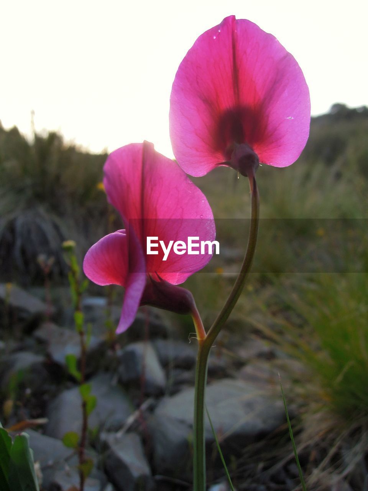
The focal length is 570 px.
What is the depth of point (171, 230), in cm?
10.3
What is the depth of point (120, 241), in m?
0.11
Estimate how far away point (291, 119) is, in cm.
10.6
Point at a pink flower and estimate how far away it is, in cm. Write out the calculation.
Position in the image: (142, 218)
Opposite edges: (127, 327), (151, 143)
Apparent size = √((151 − 127)² + (327 − 143)²) = 186 px
True size ≈ 3.3 cm
Distance = focal length × true size ÷ apparent size = 570 × 3.3 ÷ 186 = 10.1 cm
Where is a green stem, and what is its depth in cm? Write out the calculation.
Position in the image: (243, 269)
Opposite edges: (211, 345), (255, 178)
Apparent size = √((255 − 211)² + (345 − 178)²) = 173 px
True size ≈ 3.1 cm
Distance = focal length × true size ÷ apparent size = 570 × 3.1 ÷ 173 = 10.2 cm
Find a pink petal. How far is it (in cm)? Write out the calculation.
Position in the image: (237, 99)
Opposite edges: (193, 175), (274, 38)
Apparent size = √((274 − 193)² + (175 − 38)²) = 159 px
True size ≈ 3.0 cm
Distance = focal length × true size ÷ apparent size = 570 × 3.0 ÷ 159 = 10.8 cm
